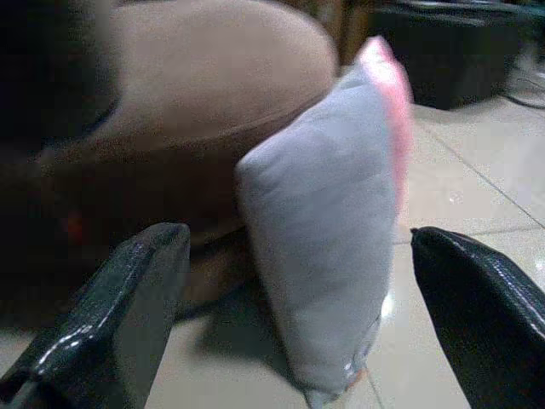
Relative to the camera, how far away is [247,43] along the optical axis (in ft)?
1.58

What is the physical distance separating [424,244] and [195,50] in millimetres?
432

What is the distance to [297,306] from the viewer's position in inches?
15.78

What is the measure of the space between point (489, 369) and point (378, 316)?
0.47 metres

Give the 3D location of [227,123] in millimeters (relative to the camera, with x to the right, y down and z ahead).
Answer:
(-52, -89, 388)

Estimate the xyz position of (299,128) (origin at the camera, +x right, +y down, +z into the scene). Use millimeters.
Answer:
(23, -73, 335)

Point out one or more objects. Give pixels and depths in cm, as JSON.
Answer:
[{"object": "grey pillow", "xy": [328, 239], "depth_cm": 35.3}]

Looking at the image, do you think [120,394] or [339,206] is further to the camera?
[339,206]

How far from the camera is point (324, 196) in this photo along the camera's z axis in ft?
1.08

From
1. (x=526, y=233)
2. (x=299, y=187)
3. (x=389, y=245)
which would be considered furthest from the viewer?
(x=526, y=233)

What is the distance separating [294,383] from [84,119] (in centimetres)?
45.5

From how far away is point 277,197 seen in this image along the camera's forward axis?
31.0 cm

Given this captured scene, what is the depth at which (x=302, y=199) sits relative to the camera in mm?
320

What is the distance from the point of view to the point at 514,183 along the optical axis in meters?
1.01

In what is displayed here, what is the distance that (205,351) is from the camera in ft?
1.85

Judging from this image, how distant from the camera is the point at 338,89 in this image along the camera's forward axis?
0.43 meters

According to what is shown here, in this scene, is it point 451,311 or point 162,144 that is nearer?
point 451,311

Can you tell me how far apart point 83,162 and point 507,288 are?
371 mm
